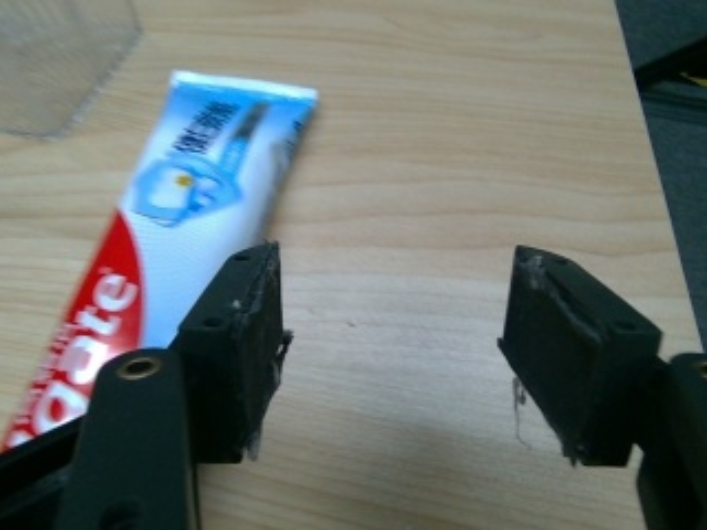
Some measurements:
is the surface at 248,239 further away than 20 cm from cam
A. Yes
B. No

B

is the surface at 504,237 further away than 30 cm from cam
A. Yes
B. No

B

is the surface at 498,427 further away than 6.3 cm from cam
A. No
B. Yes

B

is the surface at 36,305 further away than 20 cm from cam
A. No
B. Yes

A

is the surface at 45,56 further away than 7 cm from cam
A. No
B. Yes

B

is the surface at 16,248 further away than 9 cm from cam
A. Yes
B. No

A

